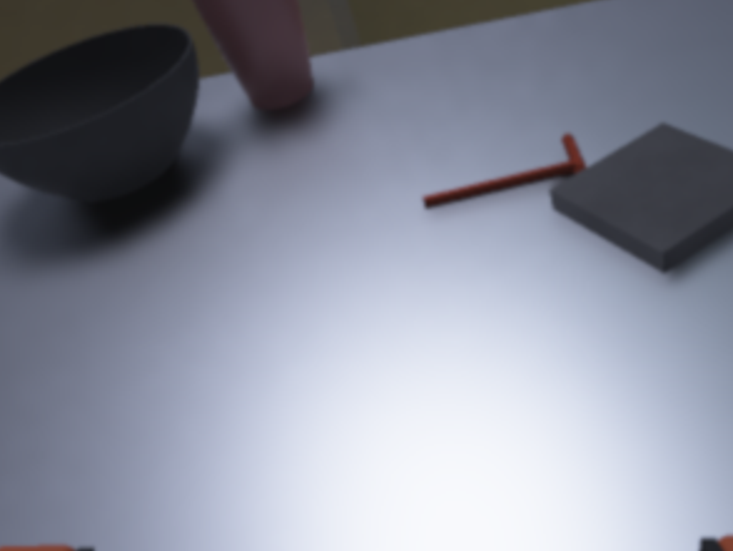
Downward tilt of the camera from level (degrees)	36
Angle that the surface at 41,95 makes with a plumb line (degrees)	21
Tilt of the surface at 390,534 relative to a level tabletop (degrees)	0
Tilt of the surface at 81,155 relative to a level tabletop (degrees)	71
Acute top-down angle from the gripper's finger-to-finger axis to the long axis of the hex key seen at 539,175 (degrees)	2
